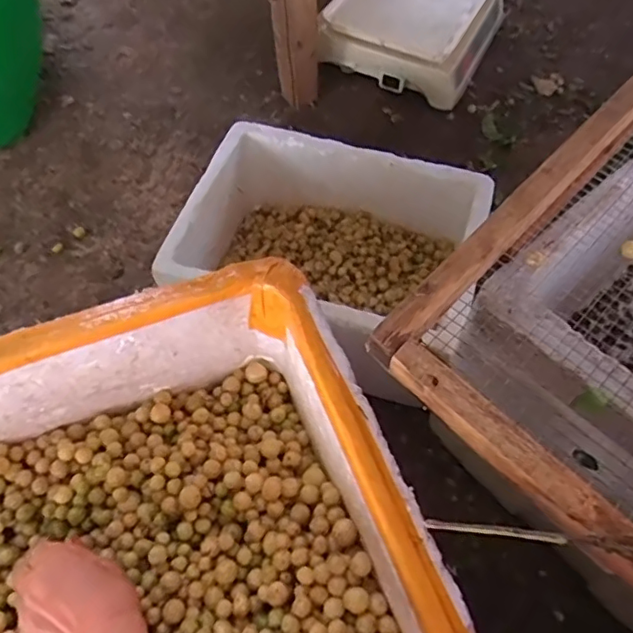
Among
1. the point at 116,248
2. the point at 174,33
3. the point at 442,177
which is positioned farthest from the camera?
the point at 174,33

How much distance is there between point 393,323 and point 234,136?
1.436ft

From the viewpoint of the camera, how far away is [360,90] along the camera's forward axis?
99.9cm

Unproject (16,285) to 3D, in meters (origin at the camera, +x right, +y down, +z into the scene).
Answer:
(-0.419, -0.044, 0.797)

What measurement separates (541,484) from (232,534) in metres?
0.250

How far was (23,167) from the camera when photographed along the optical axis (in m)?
0.904

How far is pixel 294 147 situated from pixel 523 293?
1.279 feet

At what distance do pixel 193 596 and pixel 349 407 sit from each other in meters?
0.196

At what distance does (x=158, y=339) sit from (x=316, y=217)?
1.270 feet

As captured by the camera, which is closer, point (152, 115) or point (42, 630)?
point (42, 630)

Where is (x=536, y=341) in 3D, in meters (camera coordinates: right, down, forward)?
(0.162, 0.018, 0.428)

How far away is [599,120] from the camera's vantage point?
18.77 inches

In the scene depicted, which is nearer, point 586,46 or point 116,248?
point 116,248

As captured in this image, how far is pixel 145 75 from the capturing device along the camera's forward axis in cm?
99.5

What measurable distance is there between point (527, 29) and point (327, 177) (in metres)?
0.662

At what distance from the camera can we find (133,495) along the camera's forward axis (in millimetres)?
490

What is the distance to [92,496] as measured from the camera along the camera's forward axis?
0.487 metres

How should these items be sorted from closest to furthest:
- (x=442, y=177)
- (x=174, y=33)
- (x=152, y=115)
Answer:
(x=442, y=177) < (x=152, y=115) < (x=174, y=33)

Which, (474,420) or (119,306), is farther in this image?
(119,306)

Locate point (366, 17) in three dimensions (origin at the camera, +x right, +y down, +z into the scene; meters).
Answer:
(0.096, -0.573, 1.078)

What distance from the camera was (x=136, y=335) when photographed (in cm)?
45.5

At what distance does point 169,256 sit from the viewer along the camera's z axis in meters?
0.631

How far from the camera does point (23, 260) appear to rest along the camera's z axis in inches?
32.28
